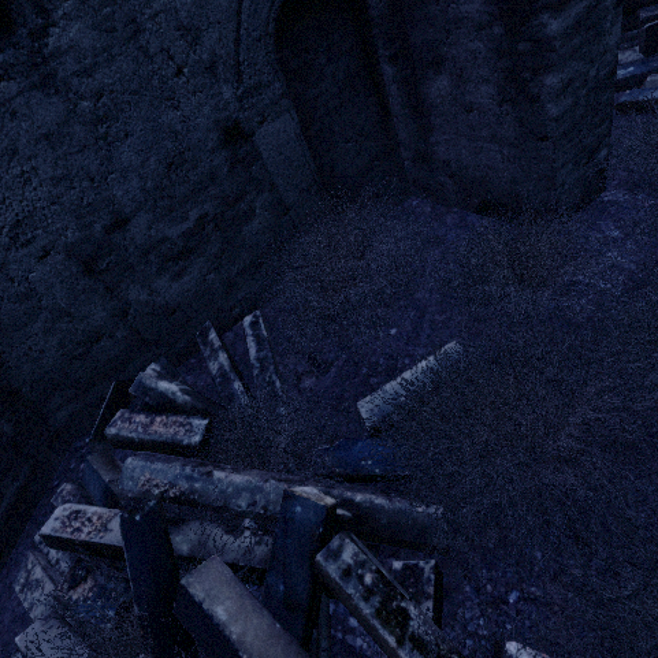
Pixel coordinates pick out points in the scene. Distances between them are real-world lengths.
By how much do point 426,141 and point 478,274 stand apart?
1.46 m

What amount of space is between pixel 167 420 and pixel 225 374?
58 cm

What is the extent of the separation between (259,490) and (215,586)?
0.54 meters

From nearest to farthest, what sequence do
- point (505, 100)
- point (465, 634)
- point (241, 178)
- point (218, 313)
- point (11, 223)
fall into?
1. point (465, 634)
2. point (11, 223)
3. point (505, 100)
4. point (241, 178)
5. point (218, 313)

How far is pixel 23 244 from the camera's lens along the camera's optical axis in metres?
2.66

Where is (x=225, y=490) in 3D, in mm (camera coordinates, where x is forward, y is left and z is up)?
(2172, 530, -814)

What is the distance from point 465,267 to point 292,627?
2.35 m

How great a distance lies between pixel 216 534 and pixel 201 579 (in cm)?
44

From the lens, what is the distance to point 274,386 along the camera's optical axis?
291 centimetres

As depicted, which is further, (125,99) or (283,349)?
(283,349)

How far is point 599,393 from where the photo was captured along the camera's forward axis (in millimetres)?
2055

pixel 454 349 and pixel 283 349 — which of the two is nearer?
pixel 454 349

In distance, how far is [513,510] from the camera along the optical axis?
6.20 feet

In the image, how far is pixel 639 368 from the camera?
213cm

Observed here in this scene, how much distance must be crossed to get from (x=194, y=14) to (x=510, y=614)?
141 inches

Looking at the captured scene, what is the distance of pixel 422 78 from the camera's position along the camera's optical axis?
10.9ft

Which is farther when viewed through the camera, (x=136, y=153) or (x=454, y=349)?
(x=136, y=153)

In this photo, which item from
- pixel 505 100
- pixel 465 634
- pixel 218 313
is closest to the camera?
pixel 465 634

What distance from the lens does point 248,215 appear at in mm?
3447

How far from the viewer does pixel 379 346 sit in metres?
3.06

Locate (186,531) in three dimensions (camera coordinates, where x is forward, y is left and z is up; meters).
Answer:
(2.11, 0.71, -1.00)

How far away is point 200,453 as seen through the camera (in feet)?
7.86

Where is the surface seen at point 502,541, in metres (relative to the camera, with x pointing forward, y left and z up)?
(1.99, -0.76, -0.94)
